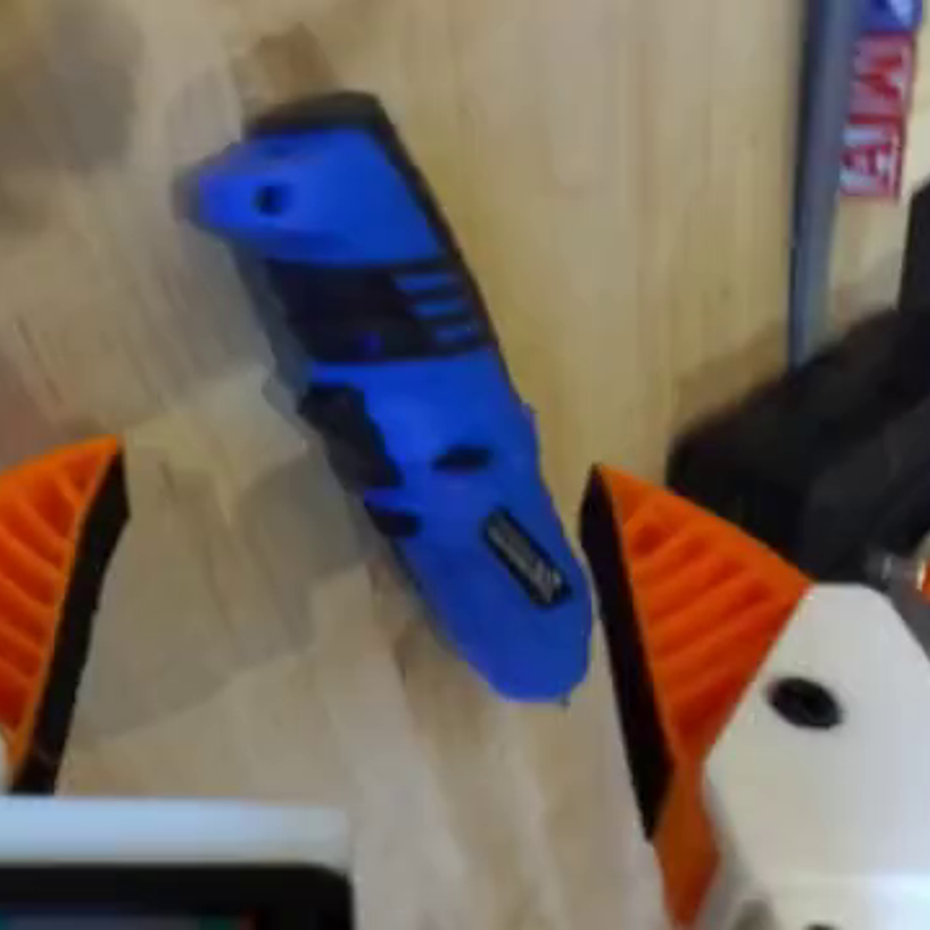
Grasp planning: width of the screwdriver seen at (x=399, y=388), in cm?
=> about 5 centimetres
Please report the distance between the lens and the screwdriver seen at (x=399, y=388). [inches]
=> about 8 inches
